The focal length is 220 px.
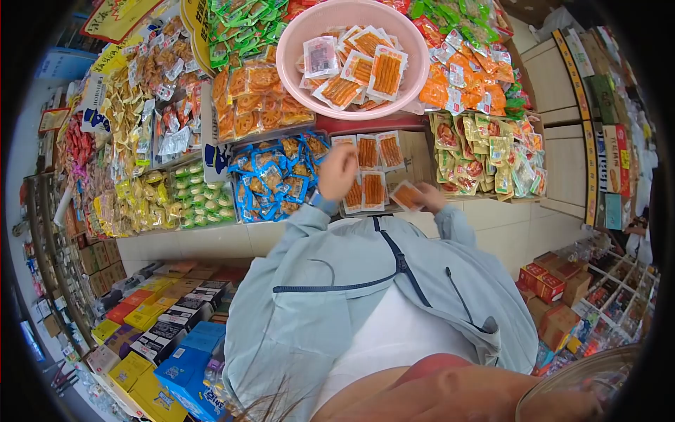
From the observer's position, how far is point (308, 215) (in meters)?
0.416

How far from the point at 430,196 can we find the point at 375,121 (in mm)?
272

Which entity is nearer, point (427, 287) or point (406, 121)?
point (427, 287)

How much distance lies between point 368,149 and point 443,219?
0.964 feet

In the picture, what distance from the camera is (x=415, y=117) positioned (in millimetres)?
594

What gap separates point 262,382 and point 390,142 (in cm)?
64.0

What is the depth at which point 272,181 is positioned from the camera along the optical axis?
22.30 inches

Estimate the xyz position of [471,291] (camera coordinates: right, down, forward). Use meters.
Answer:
(0.167, 0.092, 0.216)

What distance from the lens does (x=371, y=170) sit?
25.22 inches

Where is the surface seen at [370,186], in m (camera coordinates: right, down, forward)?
(0.105, -0.089, 0.638)

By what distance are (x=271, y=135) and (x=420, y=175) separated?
1.533ft

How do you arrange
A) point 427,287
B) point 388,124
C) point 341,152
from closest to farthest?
1. point 427,287
2. point 341,152
3. point 388,124

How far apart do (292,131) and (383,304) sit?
0.528m

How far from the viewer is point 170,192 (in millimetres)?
637

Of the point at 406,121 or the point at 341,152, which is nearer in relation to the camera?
the point at 341,152

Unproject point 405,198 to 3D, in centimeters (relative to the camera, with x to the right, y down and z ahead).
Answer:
(19.6, -5.0, 59.3)

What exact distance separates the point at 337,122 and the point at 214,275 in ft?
4.932

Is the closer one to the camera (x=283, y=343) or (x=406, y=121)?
(x=283, y=343)

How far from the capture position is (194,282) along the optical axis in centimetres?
126.3

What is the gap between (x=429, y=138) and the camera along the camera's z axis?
581mm

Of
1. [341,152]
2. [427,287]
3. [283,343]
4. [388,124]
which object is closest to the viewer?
[283,343]

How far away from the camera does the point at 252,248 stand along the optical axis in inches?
62.39

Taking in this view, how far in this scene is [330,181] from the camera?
0.410 m
